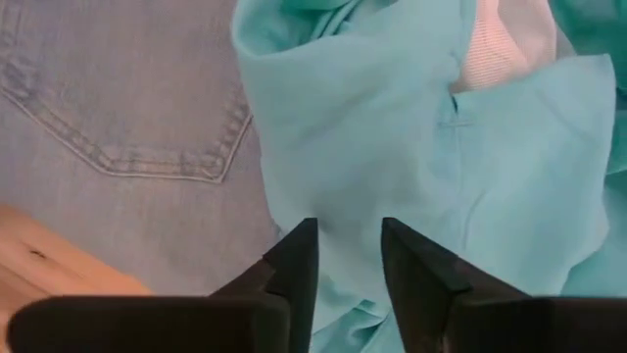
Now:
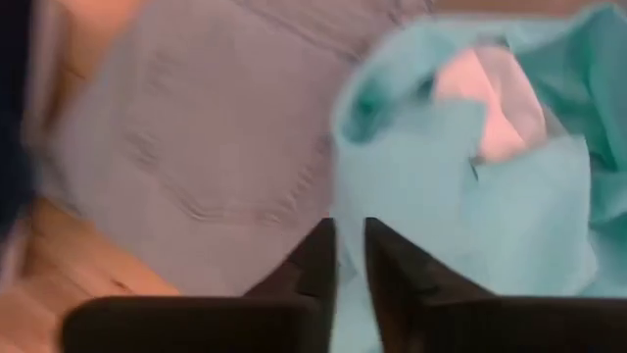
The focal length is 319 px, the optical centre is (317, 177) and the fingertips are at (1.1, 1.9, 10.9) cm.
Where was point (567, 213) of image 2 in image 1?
[580, 162]
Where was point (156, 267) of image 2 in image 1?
[63, 233]
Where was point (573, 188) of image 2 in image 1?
[592, 127]
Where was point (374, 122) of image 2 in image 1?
[316, 30]
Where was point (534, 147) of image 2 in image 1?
[540, 68]
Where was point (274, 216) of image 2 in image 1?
[204, 169]
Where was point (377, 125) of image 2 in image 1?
[319, 33]
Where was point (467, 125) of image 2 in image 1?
[446, 31]
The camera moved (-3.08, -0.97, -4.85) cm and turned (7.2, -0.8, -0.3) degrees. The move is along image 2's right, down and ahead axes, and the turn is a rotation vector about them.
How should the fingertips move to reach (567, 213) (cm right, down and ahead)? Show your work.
Same point in image 1: (580, 162)
Lens distortion: small, but the parallax is too slight for a reliable depth
Depth by eye ≈ 17.2 cm
Right of the camera ≈ 13.7 cm
Down from the camera ≈ 1.9 cm
From the fingertips = (right, down, depth) - fingertips = (13.7, 1.9, 17.2) - (1.1, 1.9, 10.9) = (12.6, 0.0, 6.3) cm
Between the fingers? no
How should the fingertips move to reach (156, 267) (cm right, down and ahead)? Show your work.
Same point in image 1: (63, 233)
Lens distortion: small
Without the rotation = (63, 233) rotated by (-7.2, 0.8, 0.3) degrees = (62, 273)
Shift in x = 62 - 156 = -94 px
Pixels from centre = 62 - 317 = -255 px
Depth = (focal length × move right - pixels from centre × move ahead) / shift = (319 × (-3.08) - (-255) × (-4.85)) / (-94) = (-982.52 - 1236.75) / (-94) = -2219.27 / (-94) = 23.6 cm
Right of the camera = (x - centre x) × depth / focal length = (156 - 317) × 23.6 / 319 = -11.9 cm
Down from the camera = (y - centre y) × depth / focal length = (267 - 177) × 23.6 / 319 = 6.7 cm
From the fingertips = (right, down, depth) - fingertips = (-11.9, 6.7, 23.6) - (1.1, 1.9, 10.9) = (-13.0, 4.8, 12.7) cm
Between the fingers? no
